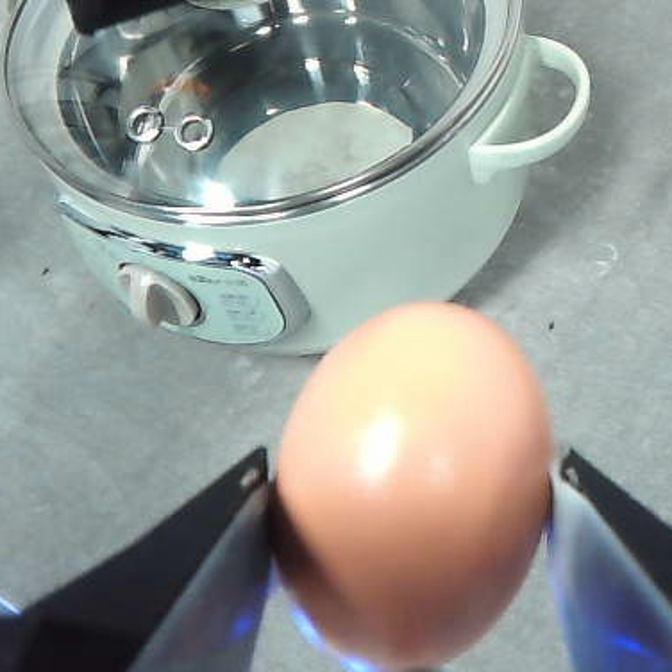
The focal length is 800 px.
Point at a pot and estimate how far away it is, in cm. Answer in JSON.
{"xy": [286, 167], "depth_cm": 47.7}
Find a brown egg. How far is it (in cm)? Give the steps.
Position in the image: (410, 510)
Edges: (349, 652), (475, 312)
Apparent span = √((475 - 349)² + (652 - 312)²) = 363 px
Real span ≈ 5.2 cm
Distance = focal length × real span / apparent span = 800 × 5.2 / 363 = 11.5 cm
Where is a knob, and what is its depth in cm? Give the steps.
Position in the image: (156, 297)
Edges: (118, 280), (196, 319)
Apparent span = √((196 - 118)² + (319 - 280)²) = 87 px
Real span ≈ 3.9 cm
Distance = focal length × real span / apparent span = 800 × 3.9 / 87 = 35.9 cm
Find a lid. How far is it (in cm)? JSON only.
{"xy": [394, 11], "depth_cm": 45.2}
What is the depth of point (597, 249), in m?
0.454
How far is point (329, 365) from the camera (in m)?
0.122
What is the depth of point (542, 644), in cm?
35.7
